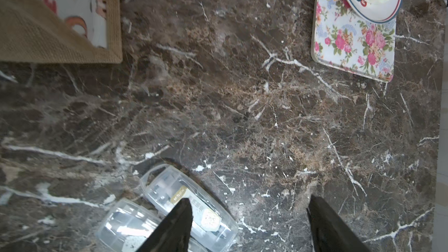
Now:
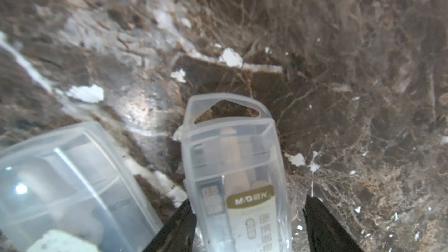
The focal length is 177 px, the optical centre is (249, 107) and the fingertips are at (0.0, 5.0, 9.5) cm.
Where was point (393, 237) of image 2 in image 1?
[278, 167]
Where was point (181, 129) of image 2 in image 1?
[143, 189]
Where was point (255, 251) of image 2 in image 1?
[197, 212]
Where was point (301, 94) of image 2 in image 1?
[182, 147]
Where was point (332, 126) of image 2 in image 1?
[203, 147]
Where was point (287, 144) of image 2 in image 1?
[190, 166]
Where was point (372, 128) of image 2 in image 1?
[220, 136]
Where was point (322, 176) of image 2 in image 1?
[215, 166]
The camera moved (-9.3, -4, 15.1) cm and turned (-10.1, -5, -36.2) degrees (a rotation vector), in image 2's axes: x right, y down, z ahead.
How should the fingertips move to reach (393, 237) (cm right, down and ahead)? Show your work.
In image 1: (278, 167)
Lens distortion: small
With the camera's turn undone = (278, 167) rotated by (10.1, 5, 36.2) degrees = (261, 146)
Disparity in x = 261 − 393 = -132 px
Pixels from centre = 261 − 249 = 12 px
Depth = (focal length × move right − pixels from centre × move ahead) ÷ disparity = (177 × (-9.3) − 12 × 15.1) ÷ (-132) = (-1646.1 − 181.2) ÷ (-132) = -1827.3 ÷ (-132) = 13.8 cm
Right of the camera ≈ 11.2 cm
Down from the camera ≈ 9.4 cm
Offset = (right, down, depth) − fingertips = (11.2, 9.4, 13.8) − (0.0, 5.0, 9.5) = (11.2, 4.4, 4.3) cm
Would the fingertips close on that exact spot? no
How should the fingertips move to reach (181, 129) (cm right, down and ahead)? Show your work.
In image 1: (143, 189)
Lens distortion: small, but non-square pixels can throw off triangulation
Depth ≈ 8.1 cm
Right of the camera = (x − centre x) × depth ÷ focal length = (181 − 249) × 8.1 ÷ 177 = -3.1 cm
Down from the camera = (y − centre y) × depth ÷ focal length = (129 − 107) × 8.1 ÷ 177 = 1.0 cm
Offset = (right, down, depth) − fingertips = (-3.1, 1.0, 8.1) − (0.0, 5.0, 9.5) = (-3.1, -4.0, -1.4) cm
Would the fingertips close on that exact spot? no
